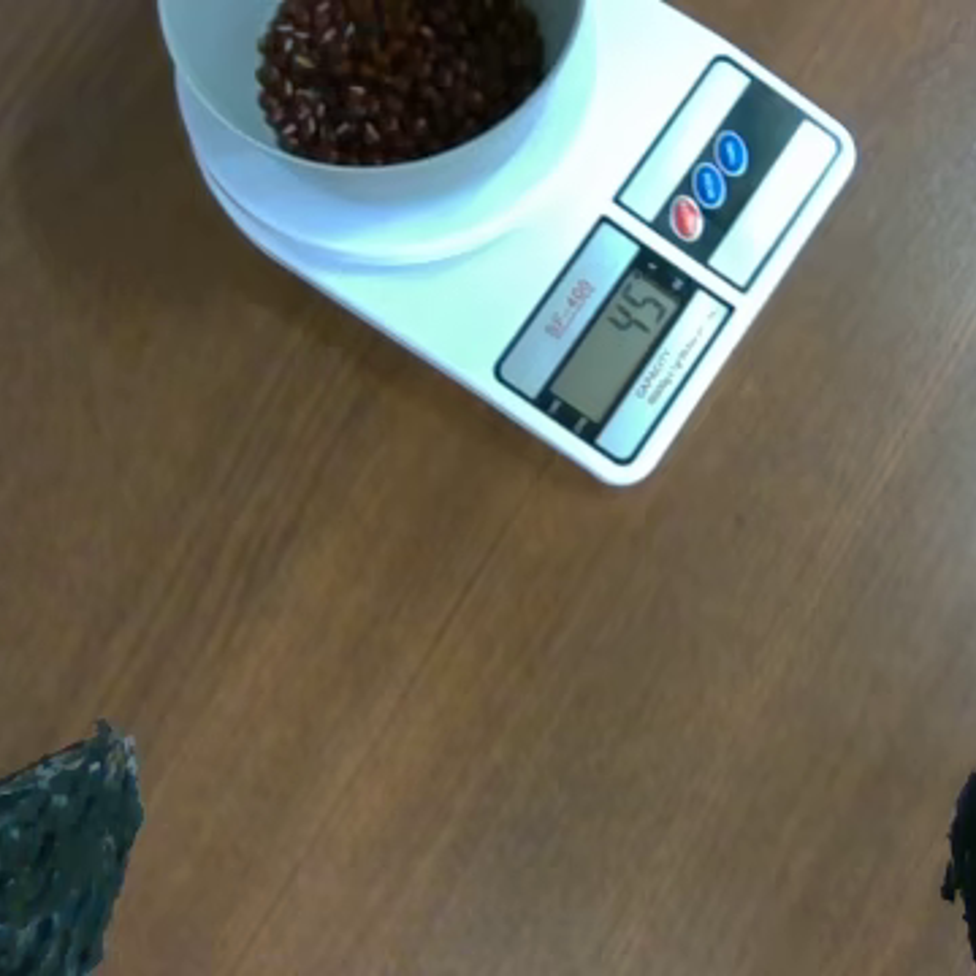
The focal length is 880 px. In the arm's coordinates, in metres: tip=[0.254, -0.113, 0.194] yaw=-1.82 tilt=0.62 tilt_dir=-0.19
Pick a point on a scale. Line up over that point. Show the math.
Scale: at (573, 272)
Spot straight below the gripper: (577, 689)
Offset right in the picture ≈ -0.003 m
Offset up in the picture ≈ 0.138 m
Picture right, in the arm's axes = (cos(yaw), sin(yaw)) = (cos(-1.82), sin(-1.82)) = (-0.247, -0.969)
Picture up, in the arm's axes = (-sin(yaw), cos(yaw)) = (0.969, -0.247)
Move = offset right * picture right + offset up * picture up = -0.003 * (-0.247, -0.969) + 0.138 * (0.969, -0.247) = (0.134, -0.031) m
New position = tip + move = (0.254, -0.113) + (0.134, -0.031) = (0.388, -0.144) m
Distance to move = sqrt(0.134^2 + (-0.031)^2) = 0.138 m
Lined up before moving (within 0.02 m)? 0.138 >= 0.02, so no
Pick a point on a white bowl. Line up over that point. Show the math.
White bowl: at (218, 58)
Spot straight below the gripper: (577, 689)
Offset right in the picture ≈ -0.108 m
Offset up in the picture ≈ 0.186 m
Picture right, in the arm's axes = (cos(yaw), sin(yaw)) = (cos(-1.82), sin(-1.82)) = (-0.247, -0.969)
Picture up, in the arm's axes = (-sin(yaw), cos(yaw)) = (0.969, -0.247)
Move = offset right * picture right + offset up * picture up = -0.108 * (-0.247, -0.969) + 0.186 * (0.969, -0.247) = (0.207, 0.059) m
New position = tip + move = (0.254, -0.113) + (0.207, 0.059) = (0.461, -0.054) m
Distance to move = sqrt(0.207^2 + 0.059^2) = 0.215 m
Lined up before moving (within 0.02 m)? 0.215 >= 0.02, so no
